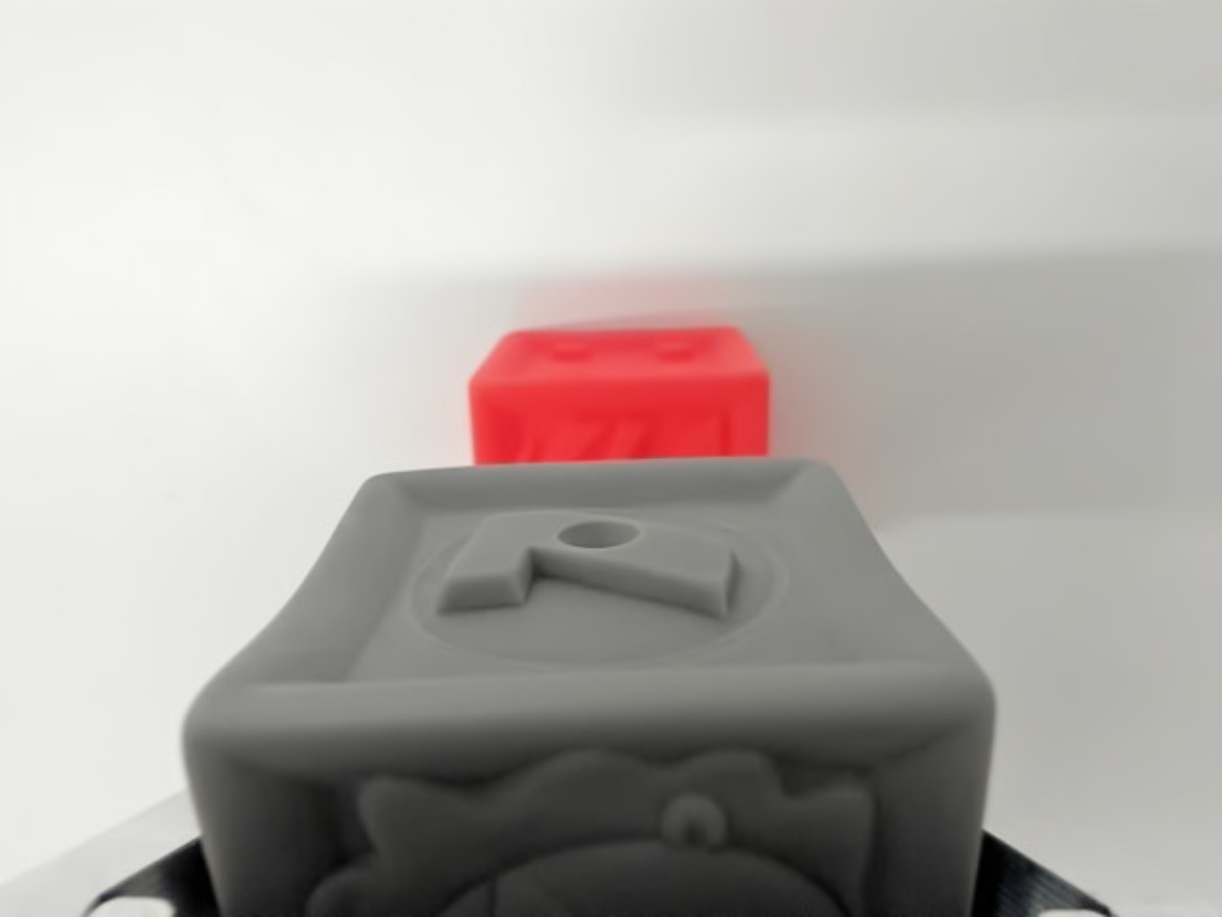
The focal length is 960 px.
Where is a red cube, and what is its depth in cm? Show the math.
Pixel: (558, 396)
Edges: (470, 398), (768, 390)
Apparent size = sqrt((768 - 470)**2 + (398 - 390)**2) = 298 px
Actual size ~ 5.2 cm
Distance = focal length * actual size / apparent size = 960 * 5.2 / 298 = 16.8 cm
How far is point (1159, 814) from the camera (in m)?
0.253
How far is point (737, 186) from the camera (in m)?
0.208
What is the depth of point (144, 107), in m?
0.204
